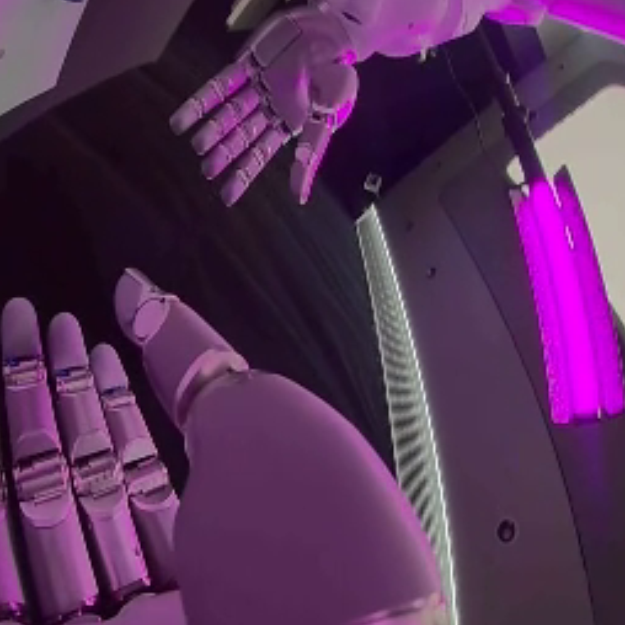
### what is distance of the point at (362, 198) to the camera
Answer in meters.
approx. 3.243 meters

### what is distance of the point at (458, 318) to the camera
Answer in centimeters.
approx. 195.6 centimeters

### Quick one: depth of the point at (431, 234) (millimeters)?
approx. 2522 millimeters

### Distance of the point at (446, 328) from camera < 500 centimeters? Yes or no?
yes

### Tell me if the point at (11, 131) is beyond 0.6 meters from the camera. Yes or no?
no

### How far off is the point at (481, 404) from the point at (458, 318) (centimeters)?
approx. 50.0 centimeters

